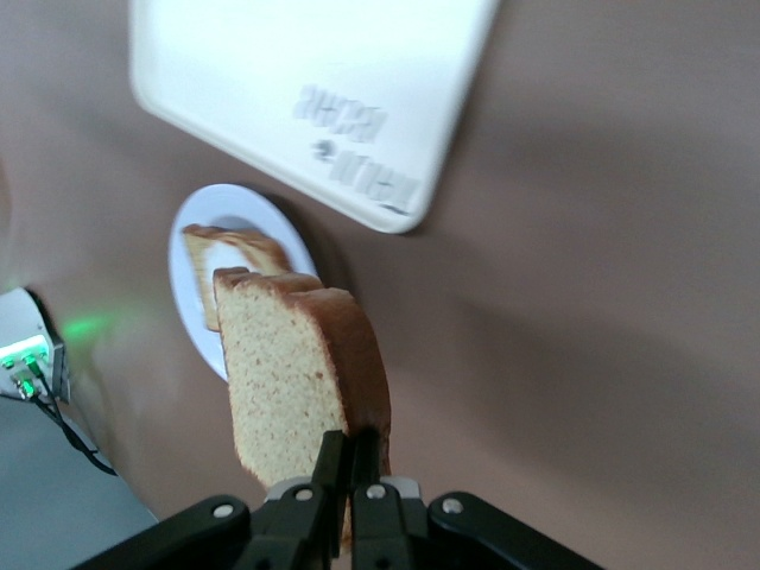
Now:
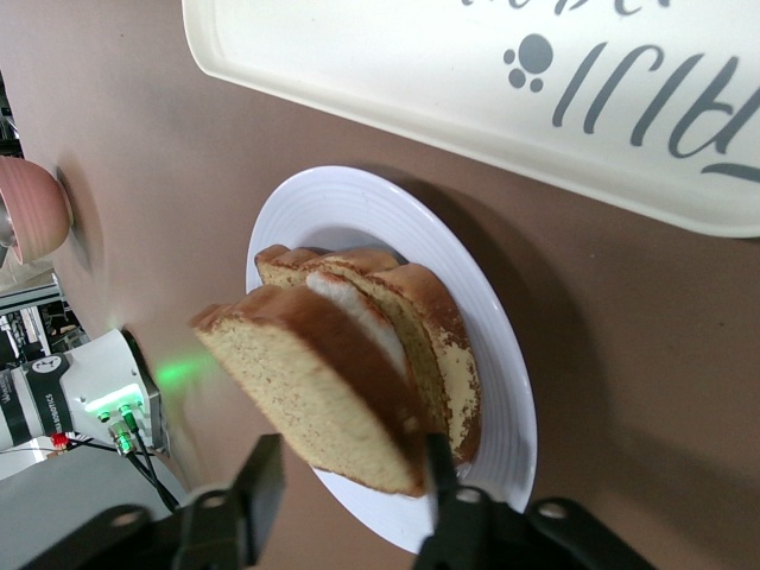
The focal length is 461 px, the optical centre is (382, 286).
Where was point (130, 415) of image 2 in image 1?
[34, 363]
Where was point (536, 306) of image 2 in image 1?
[330, 263]
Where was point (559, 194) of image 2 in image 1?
[338, 210]
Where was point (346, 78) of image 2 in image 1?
[240, 135]
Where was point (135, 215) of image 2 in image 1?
[57, 191]
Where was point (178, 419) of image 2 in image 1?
[84, 366]
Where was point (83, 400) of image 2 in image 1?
out of view
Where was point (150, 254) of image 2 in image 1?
[69, 225]
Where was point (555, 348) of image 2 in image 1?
[338, 283]
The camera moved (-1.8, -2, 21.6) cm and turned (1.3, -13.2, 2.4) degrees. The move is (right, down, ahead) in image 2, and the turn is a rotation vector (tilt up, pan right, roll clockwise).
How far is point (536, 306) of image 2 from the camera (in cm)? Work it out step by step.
In image 1: (330, 263)
Lens distortion: small
With the camera's turn undone = (330, 263) rotated by (-1.3, 13.2, -2.4) degrees = (436, 273)
Parallax in x = 436 - 536 = -100 px
Pixels from centre = 436 - 382 = 54 px
Depth = (focal length * move right - pixels from centre * move ahead) / parallax = (461 * (-1.8) - 54 * 21.6) / (-100) = (-829.8 - 1166.4) / (-100) = -1996.2 / (-100) = 20.0 cm
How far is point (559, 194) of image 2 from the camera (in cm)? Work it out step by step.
In image 1: (338, 210)
Lens distortion: small
With the camera's turn undone = (338, 210) rotated by (-1.3, 13.2, -2.4) degrees = (442, 220)
Parallax in x = 442 - 559 = -117 px
Pixels from centre = 442 - 382 = 60 px
Depth = (focal length * move right - pixels from centre * move ahead) / parallax = (461 * (-1.8) - 60 * 21.6) / (-117) = (-829.8 - 1296) / (-117) = -2125.8 / (-117) = 18.2 cm
